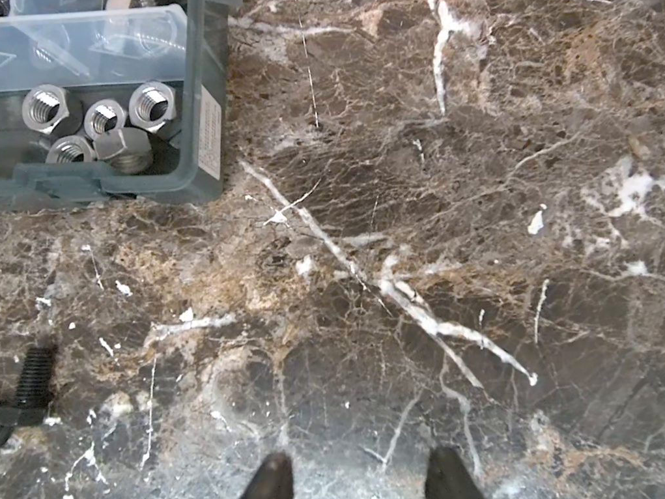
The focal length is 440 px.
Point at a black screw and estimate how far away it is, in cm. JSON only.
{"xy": [25, 413], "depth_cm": 19.7}
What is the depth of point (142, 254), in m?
0.222
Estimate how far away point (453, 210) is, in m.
0.214
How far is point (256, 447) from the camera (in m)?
0.203
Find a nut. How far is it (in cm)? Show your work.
Location: (51, 106)
Edge pixels: (24, 99), (81, 122)
Span in pixels = sqrt((81 - 24)**2 + (122 - 99)**2) = 61 px
Actual span ~ 3.0 cm
Distance = focal length * actual span / span in pixels = 440 * 3.0 / 61 = 21.6 cm
